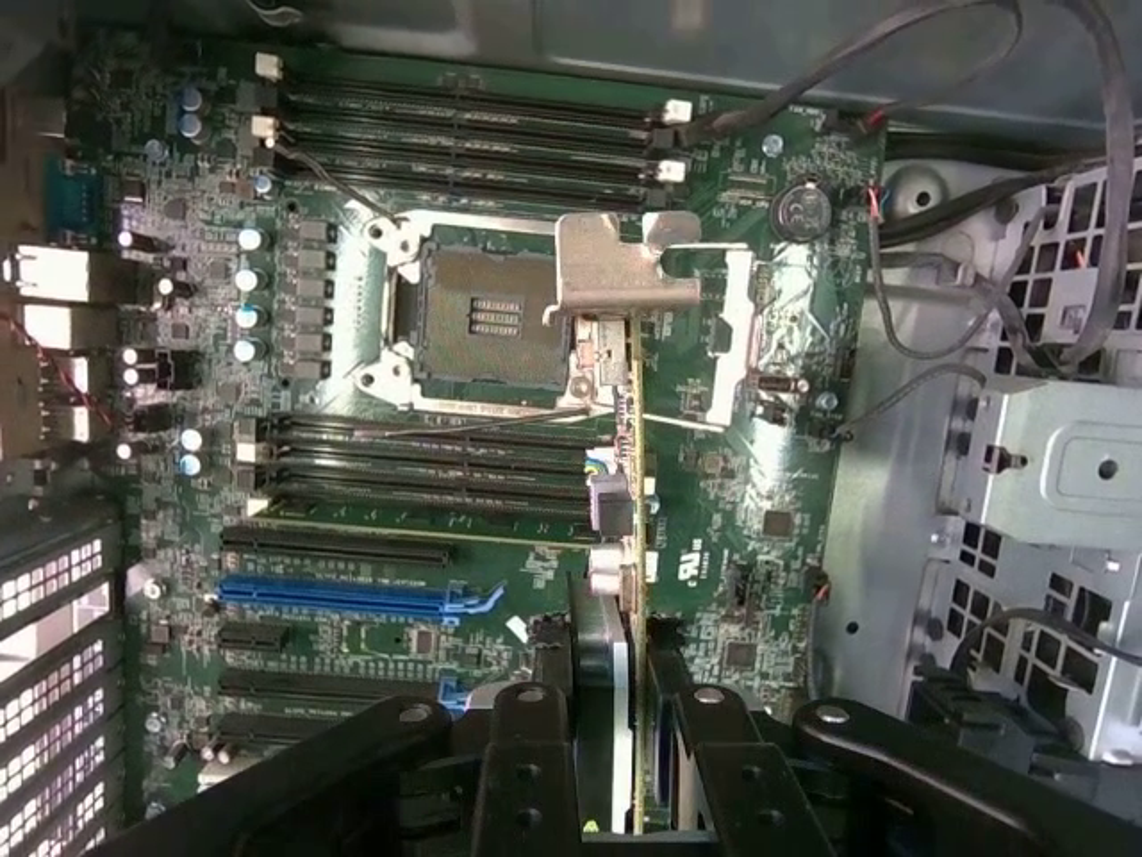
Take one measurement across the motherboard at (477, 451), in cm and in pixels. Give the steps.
Physical size ≈ 27.8 cm
Edge pixels: (118, 421), (832, 481)
Size in pixels = √((832 − 118)² + (481 − 421)²) = 717 px
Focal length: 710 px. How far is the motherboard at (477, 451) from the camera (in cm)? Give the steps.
Depth = focal length × physical size / size in pixels = 710 × 27.8 / 717 = 27.5 cm
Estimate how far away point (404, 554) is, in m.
0.278
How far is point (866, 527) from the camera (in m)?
0.307
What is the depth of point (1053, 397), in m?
0.201
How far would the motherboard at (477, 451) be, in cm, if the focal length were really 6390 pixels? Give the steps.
Depth = focal length × physical size / size in pixels = 6390 × 27.8 / 717 = 247.8 cm
